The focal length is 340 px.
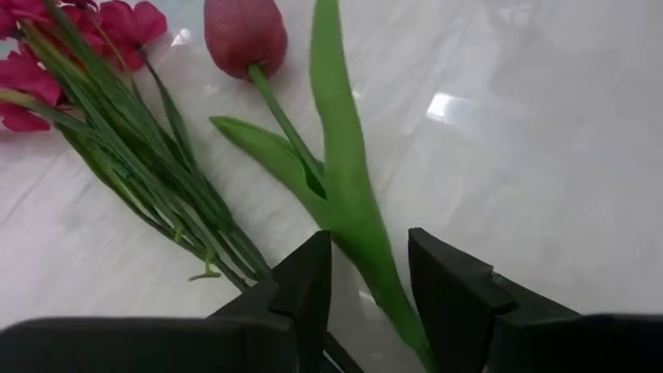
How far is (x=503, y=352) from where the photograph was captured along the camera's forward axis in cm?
5.4

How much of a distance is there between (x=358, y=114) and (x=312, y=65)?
0.101 ft

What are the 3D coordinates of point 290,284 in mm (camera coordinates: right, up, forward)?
(-9, -20, 69)

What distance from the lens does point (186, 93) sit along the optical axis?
155 mm

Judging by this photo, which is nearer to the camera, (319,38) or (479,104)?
(479,104)

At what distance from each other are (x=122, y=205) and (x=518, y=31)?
17.5 cm

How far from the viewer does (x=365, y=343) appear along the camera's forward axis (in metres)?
0.105

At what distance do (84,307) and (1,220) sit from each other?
66 mm

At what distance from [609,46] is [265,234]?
0.144 meters

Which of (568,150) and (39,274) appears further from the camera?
(39,274)

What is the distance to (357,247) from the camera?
0.353 feet

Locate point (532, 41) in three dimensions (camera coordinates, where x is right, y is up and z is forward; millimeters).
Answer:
(77, 57, 129)

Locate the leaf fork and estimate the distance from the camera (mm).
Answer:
(352,211), 109 mm

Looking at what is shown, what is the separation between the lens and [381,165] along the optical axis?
4.84 inches

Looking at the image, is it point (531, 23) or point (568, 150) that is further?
point (531, 23)

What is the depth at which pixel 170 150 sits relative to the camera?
134 mm

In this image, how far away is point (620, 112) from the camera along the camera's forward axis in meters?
0.112

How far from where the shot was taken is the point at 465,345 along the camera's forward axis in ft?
0.221
